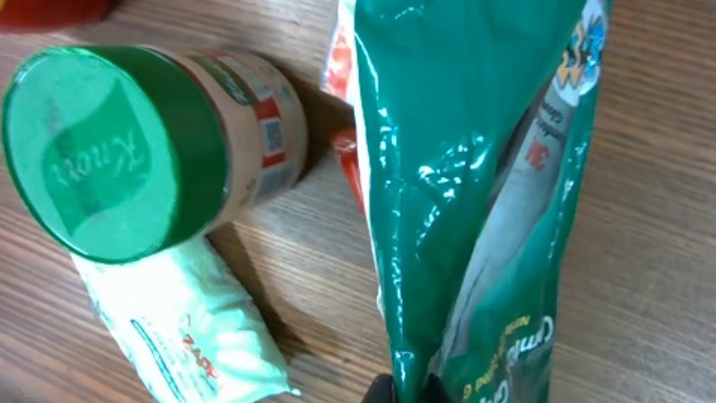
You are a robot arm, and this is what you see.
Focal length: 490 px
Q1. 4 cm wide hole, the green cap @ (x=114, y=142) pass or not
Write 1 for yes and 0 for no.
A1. 0

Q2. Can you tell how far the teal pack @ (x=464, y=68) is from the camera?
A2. 3.2 in.

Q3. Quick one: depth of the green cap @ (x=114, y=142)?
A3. 5.6 in.

